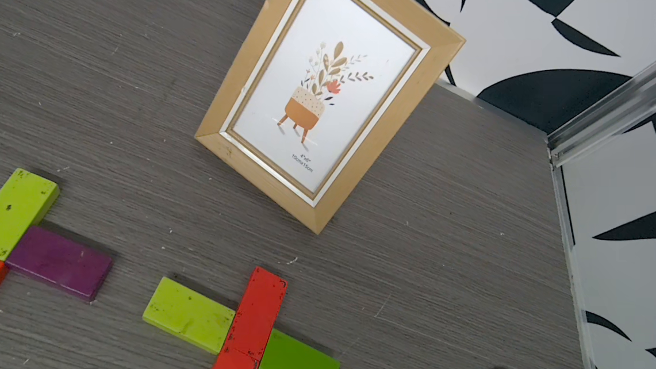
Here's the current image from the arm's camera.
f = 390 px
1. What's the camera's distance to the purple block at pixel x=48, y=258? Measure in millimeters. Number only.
264
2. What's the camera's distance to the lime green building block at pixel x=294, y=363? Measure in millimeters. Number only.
287
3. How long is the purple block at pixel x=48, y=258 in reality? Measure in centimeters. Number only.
6.1
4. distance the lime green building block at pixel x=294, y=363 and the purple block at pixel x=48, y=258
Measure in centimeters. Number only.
18.6
